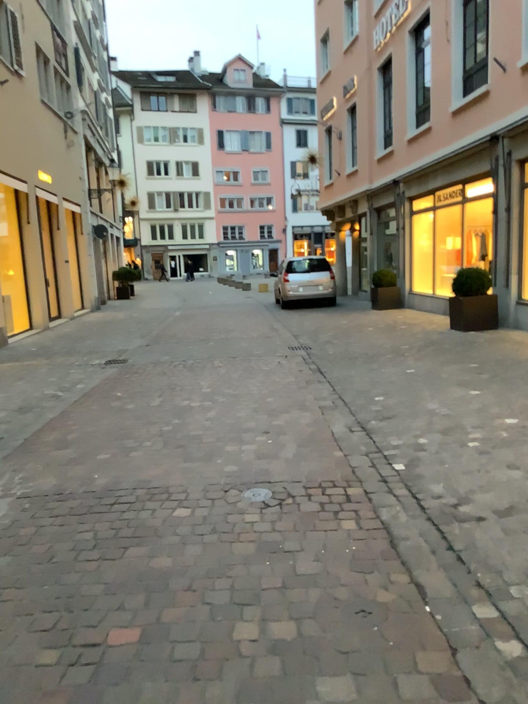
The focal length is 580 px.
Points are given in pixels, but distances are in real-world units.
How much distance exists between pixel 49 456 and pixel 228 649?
266 cm

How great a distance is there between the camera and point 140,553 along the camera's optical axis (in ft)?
8.92

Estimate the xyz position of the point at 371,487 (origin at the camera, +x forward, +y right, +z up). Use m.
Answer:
(3.43, 0.64, -0.84)

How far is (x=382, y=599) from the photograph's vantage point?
7.44ft

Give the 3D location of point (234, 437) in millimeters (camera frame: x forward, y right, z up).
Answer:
(4484, -225, -719)

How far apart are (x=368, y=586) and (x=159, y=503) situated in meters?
1.37

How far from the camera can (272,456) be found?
159 inches

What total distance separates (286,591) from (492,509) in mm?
1272

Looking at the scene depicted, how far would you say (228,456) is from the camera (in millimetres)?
4055

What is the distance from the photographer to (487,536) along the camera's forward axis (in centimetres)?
271

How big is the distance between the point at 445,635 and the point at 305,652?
506mm

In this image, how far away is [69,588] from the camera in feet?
8.00

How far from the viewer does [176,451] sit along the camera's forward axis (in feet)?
13.8

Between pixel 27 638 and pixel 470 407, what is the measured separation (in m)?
3.84

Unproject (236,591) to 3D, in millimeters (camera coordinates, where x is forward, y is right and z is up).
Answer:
(2361, -107, -1005)

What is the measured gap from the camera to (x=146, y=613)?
2.23 metres

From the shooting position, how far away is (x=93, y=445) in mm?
4398
